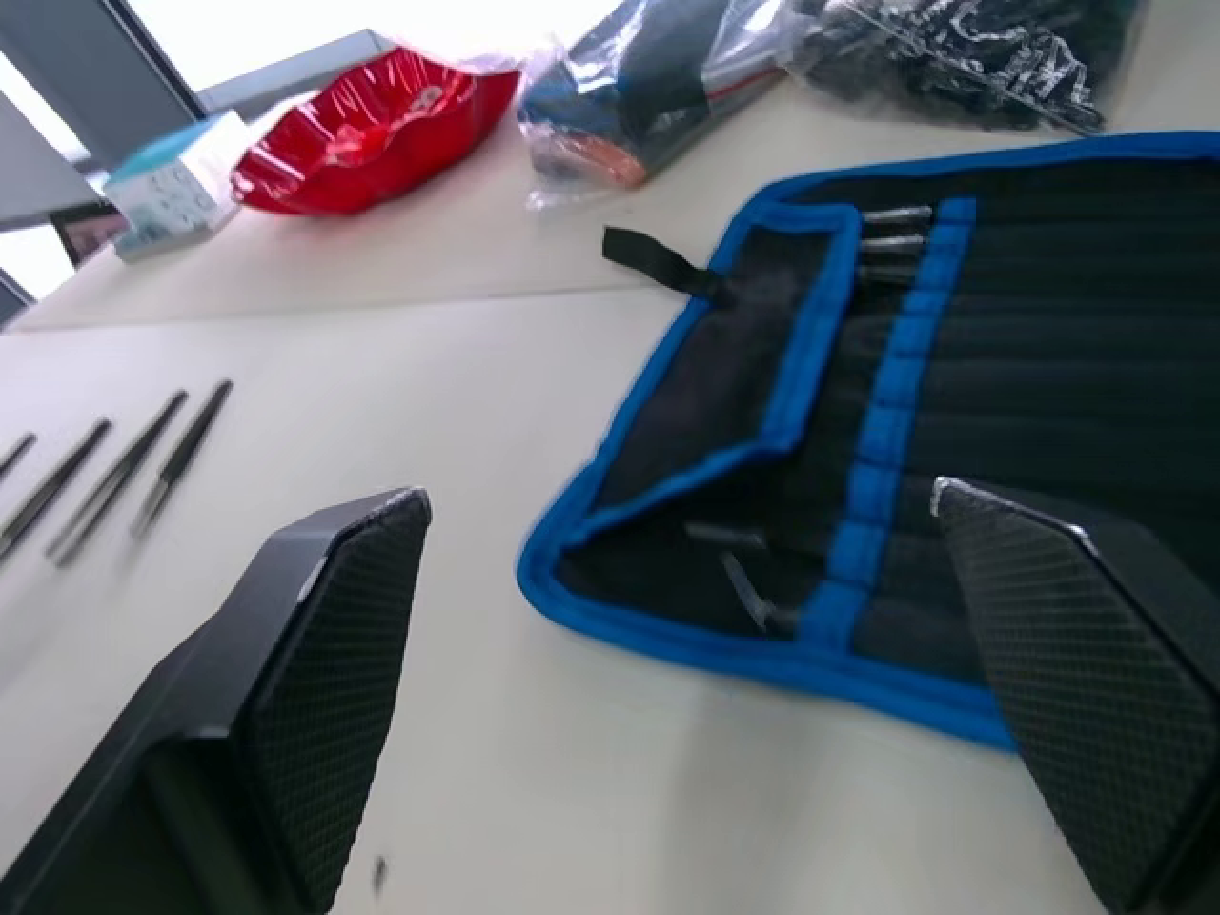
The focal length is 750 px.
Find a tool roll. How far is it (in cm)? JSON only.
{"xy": [997, 319], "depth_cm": 20.0}
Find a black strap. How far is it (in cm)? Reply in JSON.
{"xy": [633, 248], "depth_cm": 30.9}
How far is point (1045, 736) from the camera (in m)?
0.08
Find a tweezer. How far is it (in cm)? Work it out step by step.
Pixel: (69, 542)
Edge pixels: (54, 562), (184, 392)
Size in the image = √((184 − 54)² + (562 − 392)²) = 214 px
Real size ≈ 10.7 cm
Distance from the camera = focal length × real size ÷ size in the image = 750 × 10.7 ÷ 214 = 37.5 cm
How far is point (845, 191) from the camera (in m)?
0.28
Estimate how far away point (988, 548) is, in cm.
8.8
